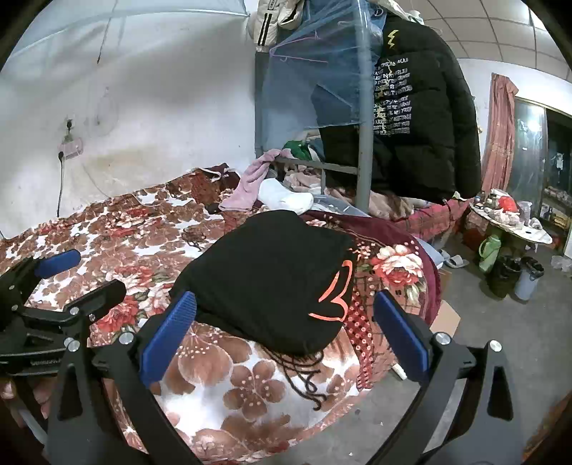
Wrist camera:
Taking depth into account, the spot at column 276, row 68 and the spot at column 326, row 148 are forty-eight centimetres apart.
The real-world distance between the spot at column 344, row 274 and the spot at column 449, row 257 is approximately one hundred sixty-five centimetres.
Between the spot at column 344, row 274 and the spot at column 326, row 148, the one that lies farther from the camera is the spot at column 326, row 148.
